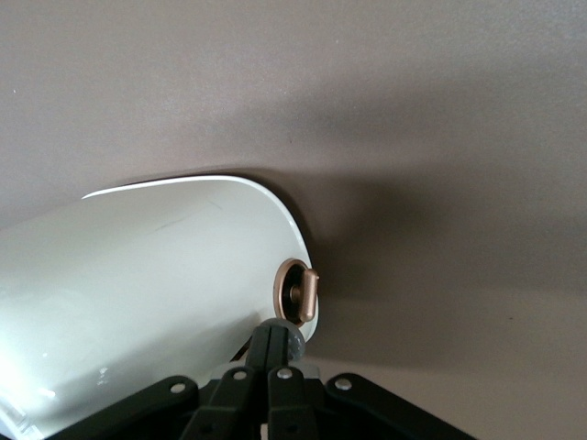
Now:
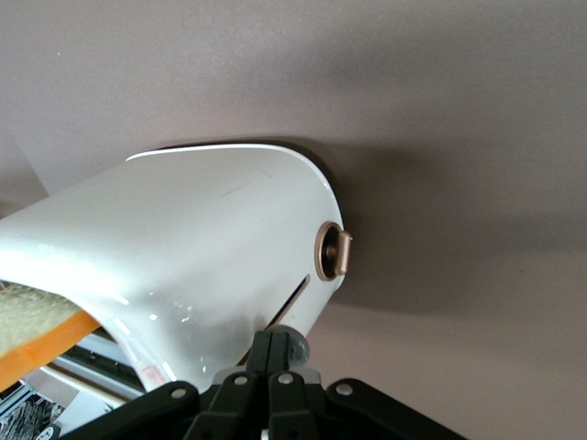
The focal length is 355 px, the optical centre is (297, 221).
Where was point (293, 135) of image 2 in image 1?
[254, 166]
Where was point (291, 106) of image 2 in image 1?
[250, 140]
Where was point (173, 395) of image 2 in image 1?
on the gripper
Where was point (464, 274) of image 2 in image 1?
[447, 323]
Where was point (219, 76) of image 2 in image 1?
[176, 110]
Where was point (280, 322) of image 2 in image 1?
hidden
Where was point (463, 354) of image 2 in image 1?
[454, 417]
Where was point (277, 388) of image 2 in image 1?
on the gripper
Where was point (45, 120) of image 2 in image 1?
[0, 160]
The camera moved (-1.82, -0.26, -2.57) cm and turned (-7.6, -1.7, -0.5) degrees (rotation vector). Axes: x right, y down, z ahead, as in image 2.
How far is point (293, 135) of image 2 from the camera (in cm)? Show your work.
Match in image 1: (254, 166)
Lens distortion: small
Without the rotation = (254, 166) rotated by (7.6, 1.7, 0.5) degrees = (264, 116)
Disparity in x = 264 − 293 = -29 px
Pixels from centre = 264 − 297 = -33 px
Depth = (focal length × move right − pixels from centre × move ahead) ÷ disparity = (355 × (-1.82) − (-33) × (-2.57)) ÷ (-29) = (-646.1 − 84.81) ÷ (-29) = -730.91 ÷ (-29) = 25.2 cm
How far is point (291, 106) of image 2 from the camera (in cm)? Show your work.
Match in image 1: (250, 140)
Lens distortion: small
Without the rotation = (250, 140) rotated by (7.6, 1.7, 0.5) degrees = (260, 89)
Disparity in x = 260 − 291 = -31 px
Pixels from centre = 260 − 297 = -37 px
Depth = (focal length × move right − pixels from centre × move ahead) ÷ disparity = (355 × (-1.82) − (-37) × (-2.57)) ÷ (-31) = (-646.1 − 95.09) ÷ (-31) = -741.19 ÷ (-31) = 23.9 cm
